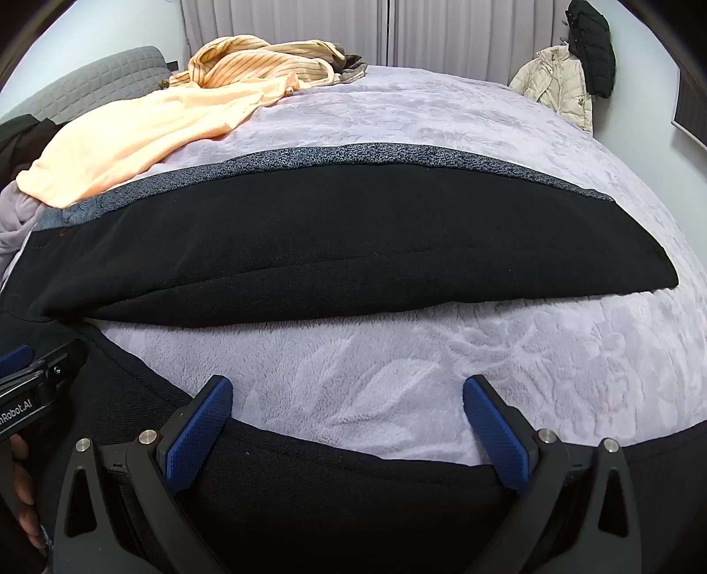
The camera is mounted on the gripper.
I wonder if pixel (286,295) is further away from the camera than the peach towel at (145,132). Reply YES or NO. NO
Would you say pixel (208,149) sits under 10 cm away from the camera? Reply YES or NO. NO
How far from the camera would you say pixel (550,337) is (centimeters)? The camera is 10.7 cm from pixel (550,337).
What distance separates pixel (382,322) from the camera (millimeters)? It's about 122 mm away.
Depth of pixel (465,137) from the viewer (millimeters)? Depth: 268 mm.
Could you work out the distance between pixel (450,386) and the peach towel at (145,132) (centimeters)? roughly 64.2 cm
